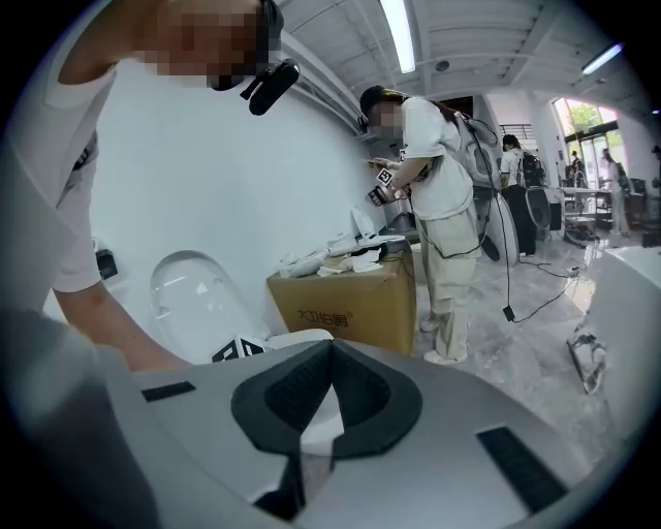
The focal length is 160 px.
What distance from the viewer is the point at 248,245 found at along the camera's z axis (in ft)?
3.007

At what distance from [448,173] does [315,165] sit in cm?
147.4

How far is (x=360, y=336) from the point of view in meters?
0.723

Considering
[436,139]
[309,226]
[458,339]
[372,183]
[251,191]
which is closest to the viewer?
[436,139]

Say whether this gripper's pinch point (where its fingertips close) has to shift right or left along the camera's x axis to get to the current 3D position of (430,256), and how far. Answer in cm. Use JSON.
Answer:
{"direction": "right", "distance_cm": 46.6}

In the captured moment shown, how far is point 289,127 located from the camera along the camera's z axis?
125.6cm

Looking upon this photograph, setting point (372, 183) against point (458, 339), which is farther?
point (372, 183)

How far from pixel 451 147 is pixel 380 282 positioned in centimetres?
64.9

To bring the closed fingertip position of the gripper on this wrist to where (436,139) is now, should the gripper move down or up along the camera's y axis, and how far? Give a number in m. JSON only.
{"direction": "up", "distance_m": 0.519}

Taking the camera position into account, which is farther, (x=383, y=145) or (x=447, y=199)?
(x=383, y=145)

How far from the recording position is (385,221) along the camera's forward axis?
13.726 ft

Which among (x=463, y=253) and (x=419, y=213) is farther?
(x=419, y=213)

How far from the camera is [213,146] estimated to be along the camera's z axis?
0.696 meters

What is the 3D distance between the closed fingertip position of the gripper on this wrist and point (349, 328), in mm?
696

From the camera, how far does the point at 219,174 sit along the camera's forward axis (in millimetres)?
751

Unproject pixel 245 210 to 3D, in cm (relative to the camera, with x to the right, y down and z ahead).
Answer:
(-55.6, -34.5, 90.7)

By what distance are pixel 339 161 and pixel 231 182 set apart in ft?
5.899

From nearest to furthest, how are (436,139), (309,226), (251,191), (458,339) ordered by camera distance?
(436,139)
(458,339)
(251,191)
(309,226)

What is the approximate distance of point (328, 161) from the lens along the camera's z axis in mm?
1836

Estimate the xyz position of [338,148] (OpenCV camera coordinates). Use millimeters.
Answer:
(115, -1805, 2111)

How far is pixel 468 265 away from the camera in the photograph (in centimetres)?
53.8

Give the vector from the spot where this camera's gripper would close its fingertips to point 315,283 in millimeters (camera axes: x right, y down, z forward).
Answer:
(-69, 47, 649)

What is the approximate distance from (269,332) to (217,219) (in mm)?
687

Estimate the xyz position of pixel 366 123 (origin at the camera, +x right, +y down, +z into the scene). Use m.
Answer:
(0.206, -0.819, 0.717)

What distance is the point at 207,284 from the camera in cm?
57.0

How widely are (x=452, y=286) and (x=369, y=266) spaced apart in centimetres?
39.3

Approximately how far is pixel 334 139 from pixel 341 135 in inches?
16.89
